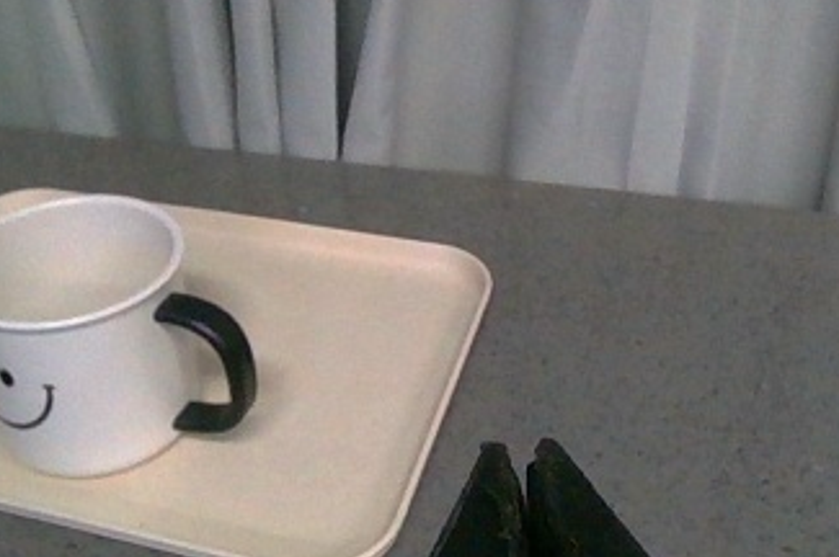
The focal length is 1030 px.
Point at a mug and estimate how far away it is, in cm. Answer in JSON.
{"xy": [58, 408], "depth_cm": 39.7}
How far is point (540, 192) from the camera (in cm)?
63.6
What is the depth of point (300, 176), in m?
0.66
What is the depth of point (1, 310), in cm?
42.6
